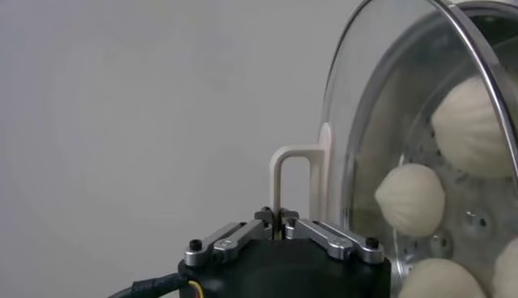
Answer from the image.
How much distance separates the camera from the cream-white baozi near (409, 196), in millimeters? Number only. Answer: 264
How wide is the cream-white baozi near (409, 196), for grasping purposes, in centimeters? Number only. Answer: 6
